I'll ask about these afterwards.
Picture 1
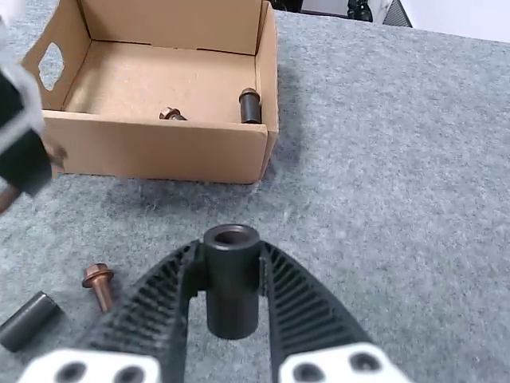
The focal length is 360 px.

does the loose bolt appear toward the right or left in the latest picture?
Left.

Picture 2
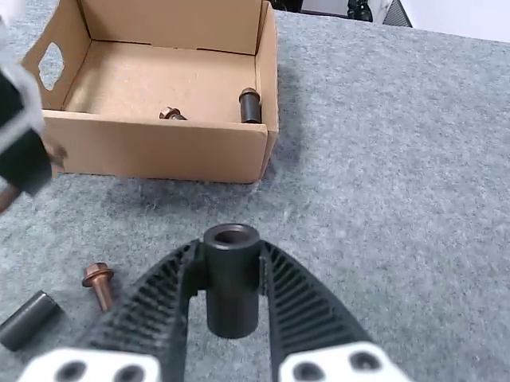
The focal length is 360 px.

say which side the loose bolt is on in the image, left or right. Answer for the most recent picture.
Left.

